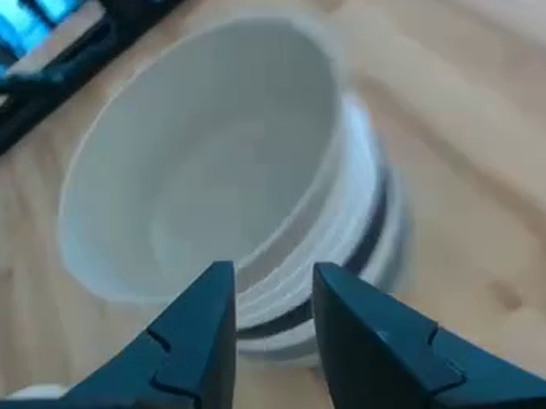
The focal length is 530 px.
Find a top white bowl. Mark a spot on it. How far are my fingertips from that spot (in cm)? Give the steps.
Where the fingertips would meet: at (287, 284), depth ≈ 10.9 cm
Top white bowl: at (200, 174), depth ≈ 32.8 cm
Forward = object depth − fingertip depth = 32.8 − 10.9 = 21.9 cm
Right of the fingertips ≈ -3.3 cm
Down from the fingertips ≈ -3.1 cm
Straight-line distance = √(forward² + right² + down²) = √(21.9² + (-3.3)² + (-3.1)²) = 22.4 cm
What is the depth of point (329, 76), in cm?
25.8
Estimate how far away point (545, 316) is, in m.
0.29
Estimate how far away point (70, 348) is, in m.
0.46
